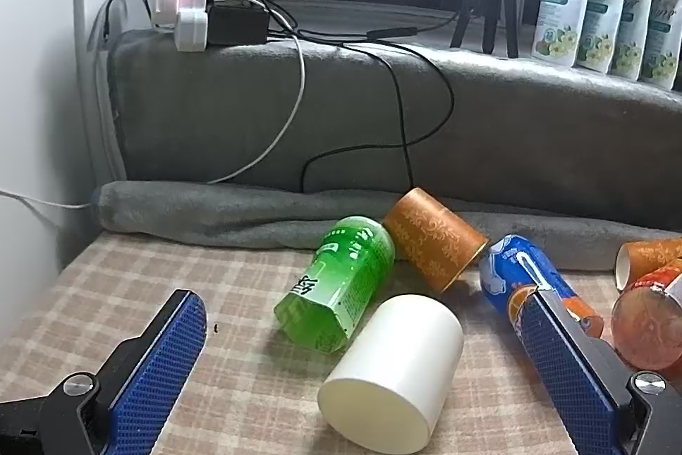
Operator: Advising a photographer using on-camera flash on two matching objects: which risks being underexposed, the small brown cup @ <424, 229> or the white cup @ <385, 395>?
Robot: the small brown cup
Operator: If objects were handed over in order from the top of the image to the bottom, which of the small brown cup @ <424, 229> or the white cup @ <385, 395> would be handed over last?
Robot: the white cup
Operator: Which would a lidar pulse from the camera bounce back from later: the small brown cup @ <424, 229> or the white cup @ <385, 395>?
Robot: the small brown cup
